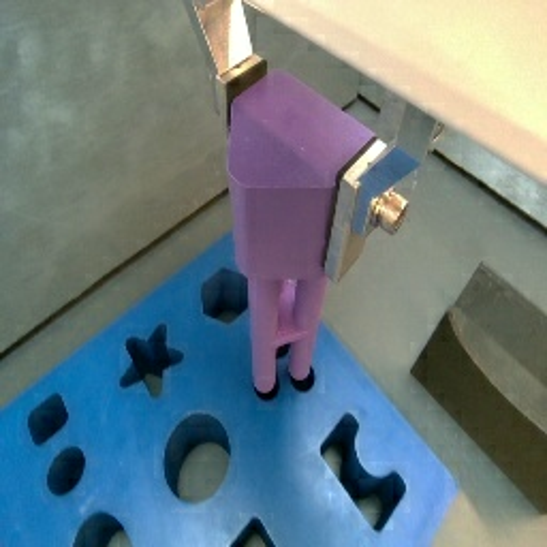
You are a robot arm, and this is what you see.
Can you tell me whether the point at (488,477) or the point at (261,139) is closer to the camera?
The point at (261,139), by the look of it.
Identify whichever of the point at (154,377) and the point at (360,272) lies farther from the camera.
The farther one is the point at (360,272).
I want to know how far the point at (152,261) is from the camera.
About 35.6 centimetres.
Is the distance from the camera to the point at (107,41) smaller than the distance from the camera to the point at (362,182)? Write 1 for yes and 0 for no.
0
